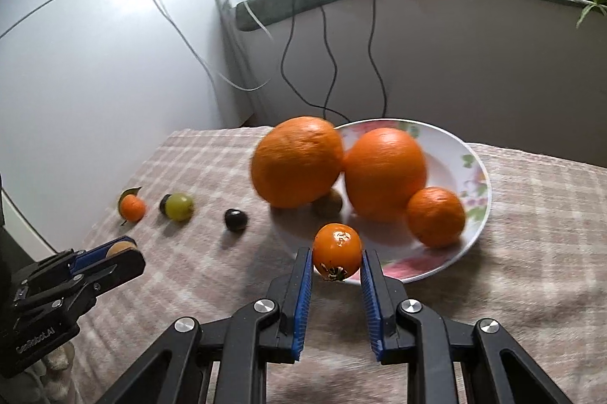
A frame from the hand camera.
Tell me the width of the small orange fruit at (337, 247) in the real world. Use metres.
0.022 m
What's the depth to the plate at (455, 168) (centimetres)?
Around 20.9 cm.
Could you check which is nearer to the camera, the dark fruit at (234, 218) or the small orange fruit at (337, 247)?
That's the small orange fruit.
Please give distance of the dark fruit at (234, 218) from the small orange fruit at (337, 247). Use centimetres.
Around 14.5 cm.
